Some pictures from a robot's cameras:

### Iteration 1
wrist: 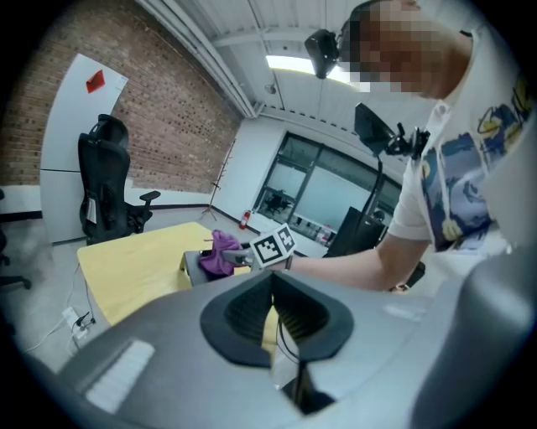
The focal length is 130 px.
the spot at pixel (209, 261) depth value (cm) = 32.4
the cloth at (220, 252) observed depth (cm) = 33.2

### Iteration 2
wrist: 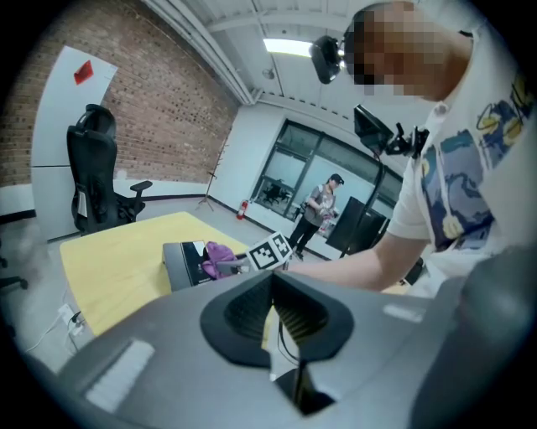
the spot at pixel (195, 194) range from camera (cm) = 268.1

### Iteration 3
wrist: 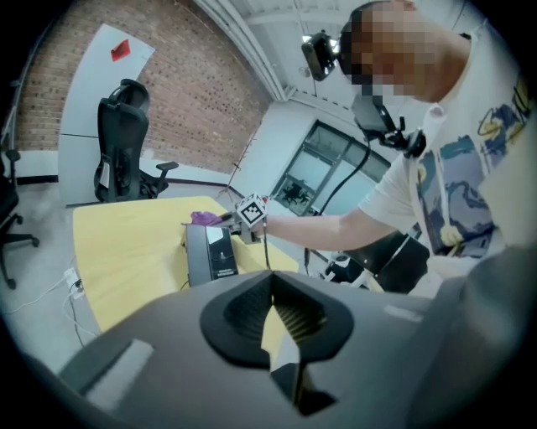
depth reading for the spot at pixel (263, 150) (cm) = 273.3
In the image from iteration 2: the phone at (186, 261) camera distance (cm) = 27.1

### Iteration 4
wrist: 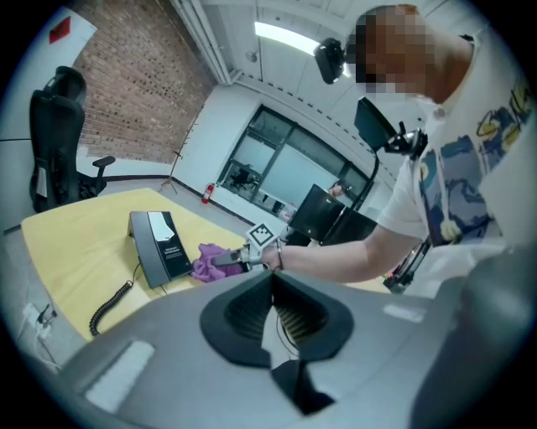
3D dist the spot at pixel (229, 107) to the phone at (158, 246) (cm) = 309.5
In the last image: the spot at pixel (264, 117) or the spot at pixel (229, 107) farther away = spot at pixel (264, 117)
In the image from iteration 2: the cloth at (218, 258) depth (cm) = 32.1
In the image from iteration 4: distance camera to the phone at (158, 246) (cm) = 23.5
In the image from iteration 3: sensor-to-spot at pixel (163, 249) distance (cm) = 26.8
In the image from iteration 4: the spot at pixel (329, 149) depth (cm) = 277.0
